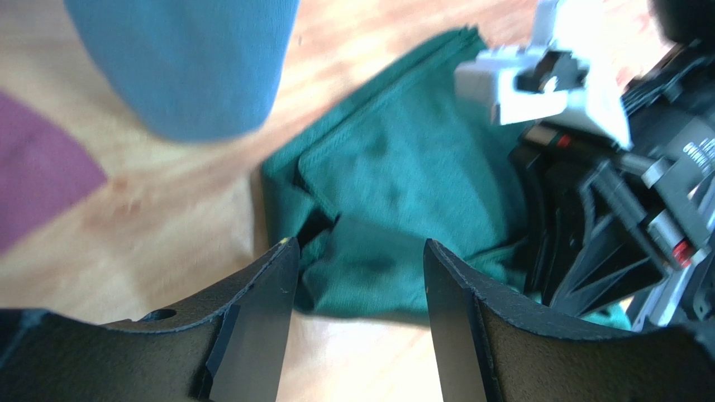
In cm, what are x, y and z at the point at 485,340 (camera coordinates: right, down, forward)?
(2.6, 2.9, 7.6)

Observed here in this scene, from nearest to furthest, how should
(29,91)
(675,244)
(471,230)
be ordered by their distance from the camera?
(29,91) → (675,244) → (471,230)

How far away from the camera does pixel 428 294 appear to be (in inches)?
5.47

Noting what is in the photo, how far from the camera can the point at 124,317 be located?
151 mm

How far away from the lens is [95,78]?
0.526ft

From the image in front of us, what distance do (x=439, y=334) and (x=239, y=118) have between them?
0.460 ft

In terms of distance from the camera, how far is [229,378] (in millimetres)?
74

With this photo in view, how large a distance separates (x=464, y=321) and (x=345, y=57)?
0.602 ft

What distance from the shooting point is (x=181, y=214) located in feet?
0.549

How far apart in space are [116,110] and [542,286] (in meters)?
0.248

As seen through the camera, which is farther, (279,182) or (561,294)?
(561,294)

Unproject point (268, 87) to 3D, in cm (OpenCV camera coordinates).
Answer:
(-4.9, -6.1, 18.9)

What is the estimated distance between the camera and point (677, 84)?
18.1 centimetres

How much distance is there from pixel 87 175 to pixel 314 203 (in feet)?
0.331

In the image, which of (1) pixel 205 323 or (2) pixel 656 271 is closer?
(1) pixel 205 323

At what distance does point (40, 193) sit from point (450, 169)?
215 mm

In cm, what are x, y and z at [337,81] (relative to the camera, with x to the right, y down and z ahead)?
(-1.5, -7.4, 21.9)

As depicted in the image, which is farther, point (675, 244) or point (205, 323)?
point (675, 244)

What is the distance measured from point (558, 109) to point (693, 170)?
0.270ft

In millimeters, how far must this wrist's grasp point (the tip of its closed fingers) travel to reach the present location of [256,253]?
61

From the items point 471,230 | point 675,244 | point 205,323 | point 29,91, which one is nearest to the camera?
point 205,323

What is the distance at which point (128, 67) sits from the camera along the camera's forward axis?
0.155 metres

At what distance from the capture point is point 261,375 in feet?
0.318

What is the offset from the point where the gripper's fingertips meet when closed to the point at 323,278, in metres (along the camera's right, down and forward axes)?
(-0.019, 0.019, 0.035)

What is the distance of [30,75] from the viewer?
0.150 metres

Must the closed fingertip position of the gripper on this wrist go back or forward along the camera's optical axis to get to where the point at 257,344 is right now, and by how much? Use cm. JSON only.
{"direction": "back", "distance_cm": 5.8}

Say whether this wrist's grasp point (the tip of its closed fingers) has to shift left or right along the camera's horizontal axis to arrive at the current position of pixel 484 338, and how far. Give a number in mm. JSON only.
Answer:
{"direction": "right", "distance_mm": 26}
